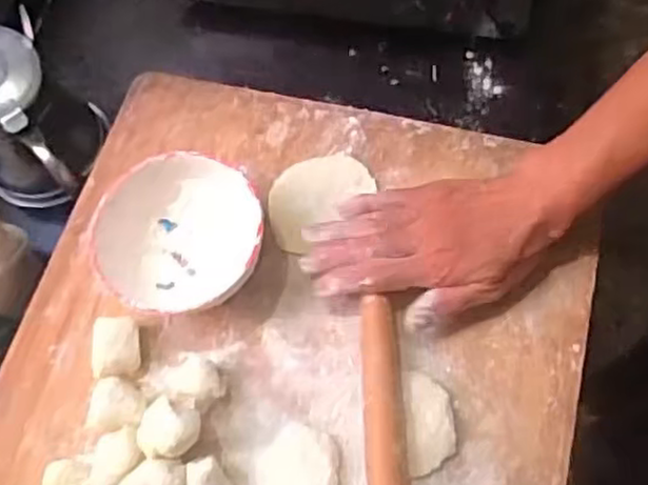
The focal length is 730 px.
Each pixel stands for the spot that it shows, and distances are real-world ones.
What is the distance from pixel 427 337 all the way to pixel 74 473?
0.802 ft

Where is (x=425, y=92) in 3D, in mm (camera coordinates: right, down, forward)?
(98, -145, 691)

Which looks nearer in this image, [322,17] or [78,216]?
[78,216]

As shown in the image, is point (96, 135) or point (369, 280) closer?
point (369, 280)

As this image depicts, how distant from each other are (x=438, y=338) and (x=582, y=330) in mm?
100

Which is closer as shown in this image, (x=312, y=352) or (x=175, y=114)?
(x=312, y=352)

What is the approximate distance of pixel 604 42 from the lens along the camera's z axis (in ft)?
5.17

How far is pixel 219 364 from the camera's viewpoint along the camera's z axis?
0.51 metres

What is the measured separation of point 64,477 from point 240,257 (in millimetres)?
177

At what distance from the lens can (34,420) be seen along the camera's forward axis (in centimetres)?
52.4

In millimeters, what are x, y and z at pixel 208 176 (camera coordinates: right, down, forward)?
(-83, -48, 535)

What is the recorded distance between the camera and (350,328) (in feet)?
1.69

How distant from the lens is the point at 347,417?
493mm

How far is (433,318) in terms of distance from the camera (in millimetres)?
486

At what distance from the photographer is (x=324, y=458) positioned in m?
0.48

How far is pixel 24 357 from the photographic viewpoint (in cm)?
54.2

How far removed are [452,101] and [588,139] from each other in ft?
0.80

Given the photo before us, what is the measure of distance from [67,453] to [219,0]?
1.442ft

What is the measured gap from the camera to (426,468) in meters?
0.47

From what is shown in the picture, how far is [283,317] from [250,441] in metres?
0.09

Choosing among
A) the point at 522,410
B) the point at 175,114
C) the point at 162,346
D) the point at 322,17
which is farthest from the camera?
the point at 322,17

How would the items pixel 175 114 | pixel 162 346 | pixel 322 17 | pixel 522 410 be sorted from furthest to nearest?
pixel 322 17
pixel 175 114
pixel 162 346
pixel 522 410

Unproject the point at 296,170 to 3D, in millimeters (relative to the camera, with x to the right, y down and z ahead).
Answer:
(-20, -55, 559)
